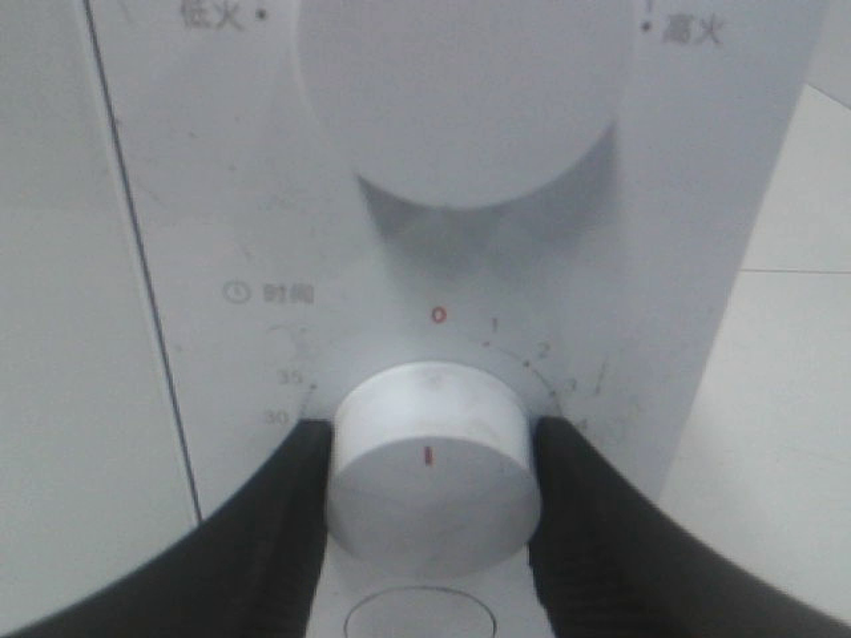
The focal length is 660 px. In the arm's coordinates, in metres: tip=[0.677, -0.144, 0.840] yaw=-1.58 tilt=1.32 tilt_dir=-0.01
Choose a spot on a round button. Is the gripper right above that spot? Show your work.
Round button: pixel (419, 618)
Where the gripper would land: (426, 465)
Offset right in the picture ~ 0.000 m
Offset up in the picture ~ 0.002 m
Picture right, in the arm's axes = (cos(yaw), sin(yaw)) = (cos(-1.58), sin(-1.58)) = (-0.009, -1.000)
Picture up, in the arm's axes = (-sin(yaw), cos(yaw)) = (1.000, -0.009)
Move = offset right * picture right + offset up * picture up = 0.000 * (-0.009, -1.000) + 0.002 * (1.000, -0.009) = (0.002, 0.000) m
Target = tip + move = (0.677, -0.144) + (0.002, 0.000) = (0.679, -0.144) m
Distance to move = sqrt(0.002**2 + 0.000**2) = 0.002 m
Lined up (within 0.02 m)? 0.002 < 0.02, so yes
